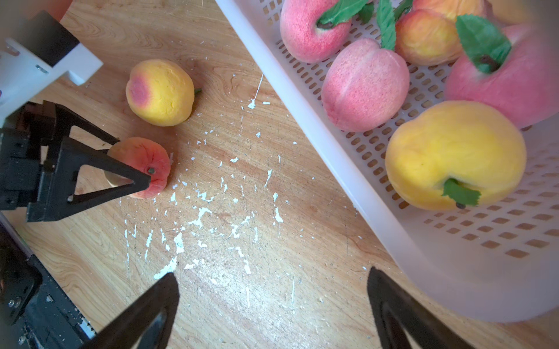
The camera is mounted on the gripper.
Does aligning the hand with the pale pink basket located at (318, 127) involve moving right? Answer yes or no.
Yes
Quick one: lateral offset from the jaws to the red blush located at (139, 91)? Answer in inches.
Left: 6 in
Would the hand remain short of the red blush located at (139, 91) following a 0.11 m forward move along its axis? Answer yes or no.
Yes
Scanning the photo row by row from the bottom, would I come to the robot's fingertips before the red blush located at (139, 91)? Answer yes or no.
Yes
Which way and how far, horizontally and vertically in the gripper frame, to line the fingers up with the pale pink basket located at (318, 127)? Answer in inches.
Right: 1 in / up: 2 in
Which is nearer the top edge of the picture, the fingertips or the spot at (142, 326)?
The fingertips
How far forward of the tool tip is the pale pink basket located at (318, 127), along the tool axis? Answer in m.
0.06 m
